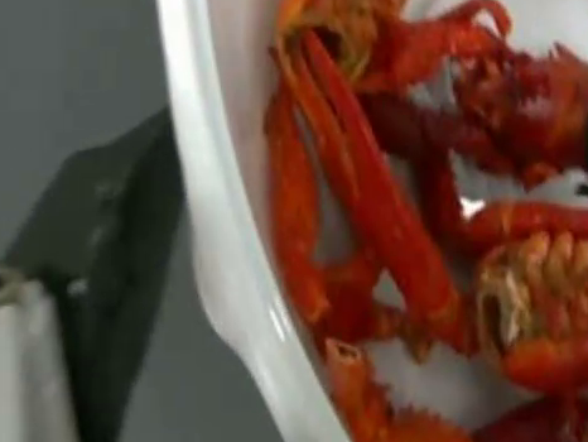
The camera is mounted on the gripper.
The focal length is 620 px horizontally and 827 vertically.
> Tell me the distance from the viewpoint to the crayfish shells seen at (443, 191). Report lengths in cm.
16.2 centimeters.
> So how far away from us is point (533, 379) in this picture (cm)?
14.1 centimeters.
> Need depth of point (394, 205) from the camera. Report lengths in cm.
14.3 centimeters.
